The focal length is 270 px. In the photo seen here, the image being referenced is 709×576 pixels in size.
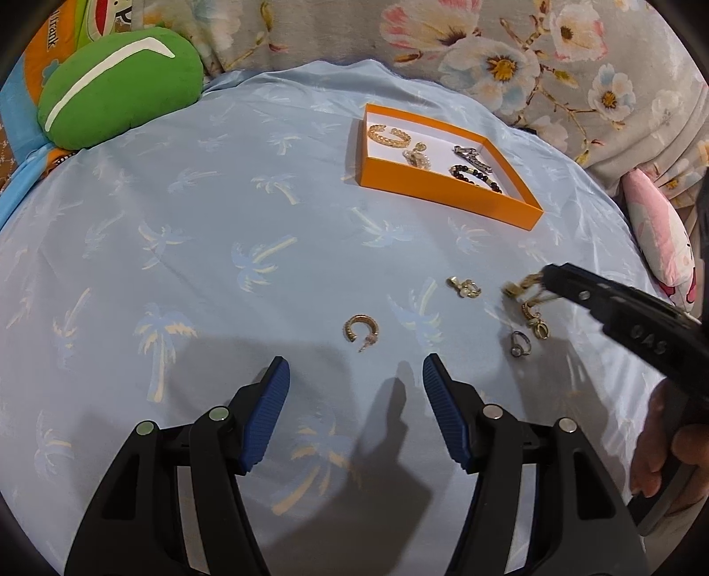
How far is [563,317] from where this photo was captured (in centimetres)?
19.1

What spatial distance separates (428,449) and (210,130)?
39.8 centimetres

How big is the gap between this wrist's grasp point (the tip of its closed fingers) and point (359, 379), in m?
0.01

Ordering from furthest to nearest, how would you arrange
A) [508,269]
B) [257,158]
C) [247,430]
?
1. [257,158]
2. [508,269]
3. [247,430]

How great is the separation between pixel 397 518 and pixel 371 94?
54.3cm

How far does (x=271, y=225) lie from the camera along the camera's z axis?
0.19m

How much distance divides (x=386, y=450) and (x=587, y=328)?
0.23 meters

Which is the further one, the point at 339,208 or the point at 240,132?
the point at 240,132

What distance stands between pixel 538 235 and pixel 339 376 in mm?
284

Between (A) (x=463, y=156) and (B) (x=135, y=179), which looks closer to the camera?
(B) (x=135, y=179)

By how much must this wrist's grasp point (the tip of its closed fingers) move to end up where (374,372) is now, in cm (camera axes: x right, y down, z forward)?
(1.1, 0.9, 0.6)

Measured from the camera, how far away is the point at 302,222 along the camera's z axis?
19.6 centimetres

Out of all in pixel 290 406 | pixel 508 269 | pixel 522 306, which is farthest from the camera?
pixel 508 269

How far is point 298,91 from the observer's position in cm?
37.3

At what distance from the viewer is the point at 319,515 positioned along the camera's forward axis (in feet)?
0.29

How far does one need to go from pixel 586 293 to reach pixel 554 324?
0.251 feet

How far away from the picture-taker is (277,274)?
0.533 ft

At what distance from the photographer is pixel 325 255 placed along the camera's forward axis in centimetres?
17.9

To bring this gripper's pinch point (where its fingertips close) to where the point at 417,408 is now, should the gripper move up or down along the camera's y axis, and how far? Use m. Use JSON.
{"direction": "down", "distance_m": 0.028}

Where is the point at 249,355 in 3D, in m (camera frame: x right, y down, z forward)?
(-0.053, 0.035, 0.128)

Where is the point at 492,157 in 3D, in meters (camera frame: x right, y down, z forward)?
(0.214, -0.201, 0.349)

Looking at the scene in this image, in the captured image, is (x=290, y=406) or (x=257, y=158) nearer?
(x=290, y=406)

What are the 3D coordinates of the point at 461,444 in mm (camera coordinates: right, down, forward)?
(32, 47, 67)

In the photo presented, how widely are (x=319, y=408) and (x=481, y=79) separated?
63.0 cm

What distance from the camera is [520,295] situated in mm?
193

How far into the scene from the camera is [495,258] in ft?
0.71

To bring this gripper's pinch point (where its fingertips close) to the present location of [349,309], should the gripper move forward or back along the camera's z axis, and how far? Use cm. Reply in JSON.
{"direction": "forward", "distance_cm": 2.7}
